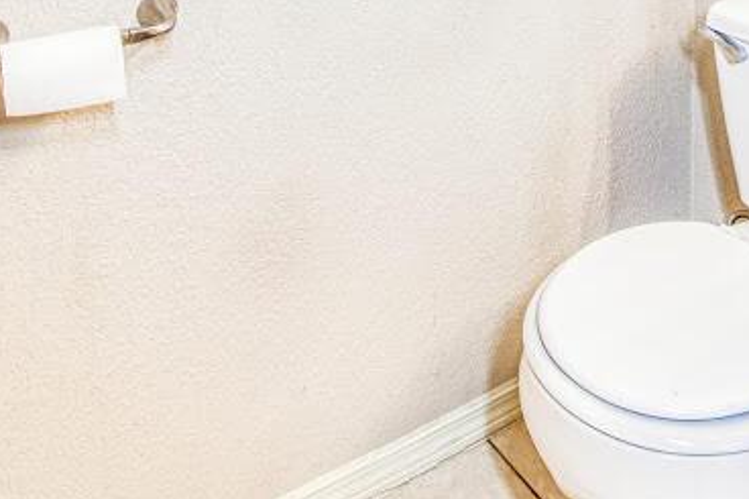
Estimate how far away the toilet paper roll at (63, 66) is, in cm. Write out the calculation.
Edges: (1, 82), (125, 61)
Real span ≈ 13.3 cm
Span in pixels = √((125 - 1)² + (82 - 61)²) = 126 px
Focal length ≈ 870 px
Depth = focal length × real span / span in pixels = 870 × 13.3 / 126 = 91.8 cm
